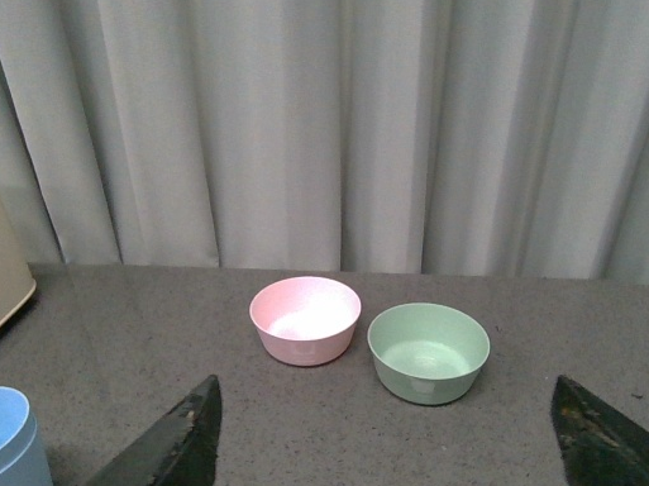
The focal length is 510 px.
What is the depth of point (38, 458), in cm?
35.6
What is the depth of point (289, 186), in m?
0.639
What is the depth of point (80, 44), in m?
0.585
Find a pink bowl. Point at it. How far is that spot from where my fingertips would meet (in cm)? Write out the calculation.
Where the fingertips would meet: at (375, 388), depth ~ 10.0 cm
Pink bowl: at (305, 314), depth ~ 59.8 cm
Forward = object depth - fingertip depth = 59.8 - 10.0 = 49.8 cm
Right of the fingertips ~ -4.4 cm
Down from the fingertips ~ 2.4 cm
Total distance = sqrt(forward**2 + right**2 + down**2) = sqrt(49.8**2 + (-4.4)**2 + 2.4**2) = 50.1 cm
